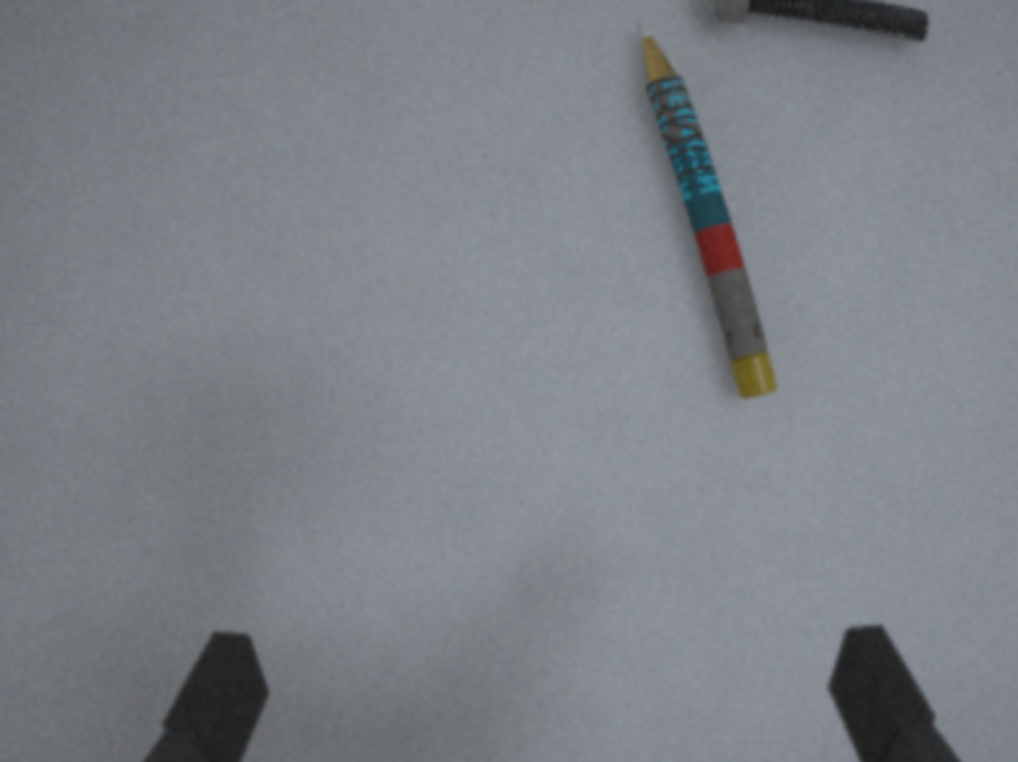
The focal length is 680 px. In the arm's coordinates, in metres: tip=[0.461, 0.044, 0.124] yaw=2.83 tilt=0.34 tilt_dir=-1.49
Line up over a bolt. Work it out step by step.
Bolt: pixel (812, 6)
Spot straight below the gripper: (594, 512)
Error right in the picture: about 0.071 m
Error up in the picture: about 0.162 m
Picture right, in the arm's axes = (cos(yaw), sin(yaw)) = (cos(2.83), sin(2.83)) = (-0.952, 0.307)
Picture up, in the arm's axes = (-sin(yaw), cos(yaw)) = (-0.307, -0.952)
Move = error right * picture right + error up * picture up = 0.071 * (-0.952, 0.307) + 0.162 * (-0.307, -0.952) = (-0.117, -0.132) m
Target = tip + move = (0.461, 0.044) + (-0.117, -0.132) = (0.344, -0.088) m
Length of the move = sqrt((-0.117)^2 + (-0.132)^2) = 0.176 m
Lined up already (within 0.02 m)? 0.176 >= 0.02, so no
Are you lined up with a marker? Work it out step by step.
Marker: pixel (709, 223)
Spot straight below the gripper: (594, 512)
Error right in the picture: about 0.034 m
Error up in the picture: about 0.088 m
Picture right, in the arm's axes = (cos(yaw), sin(yaw)) = (cos(2.83), sin(2.83)) = (-0.952, 0.307)
Picture up, in the arm's axes = (-sin(yaw), cos(yaw)) = (-0.307, -0.952)
Move = error right * picture right + error up * picture up = 0.034 * (-0.952, 0.307) + 0.088 * (-0.307, -0.952) = (-0.059, -0.073) m
Target = tip + move = (0.461, 0.044) + (-0.059, -0.073) = (0.402, -0.029) m
Length of the move = sqrt((-0.059)^2 + (-0.073)^2) = 0.094 m
Lined up (within 0.02 m)? 0.094 >= 0.02, so no
